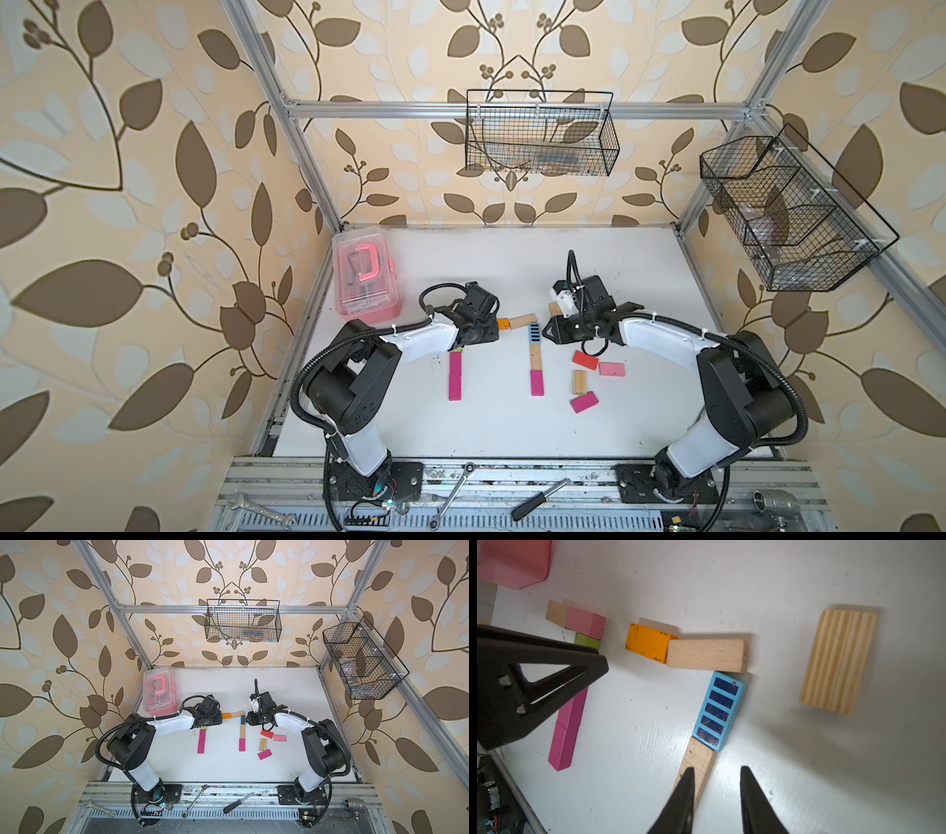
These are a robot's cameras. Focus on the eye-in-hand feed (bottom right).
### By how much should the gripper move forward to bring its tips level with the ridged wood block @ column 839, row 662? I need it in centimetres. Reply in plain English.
The forward offset of the ridged wood block @ column 839, row 662 from the gripper's fingertips along the gripper's pointing direction is 4.3 centimetres.

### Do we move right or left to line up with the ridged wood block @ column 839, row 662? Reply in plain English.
Compared with the jaws, the ridged wood block @ column 839, row 662 is off to the right.

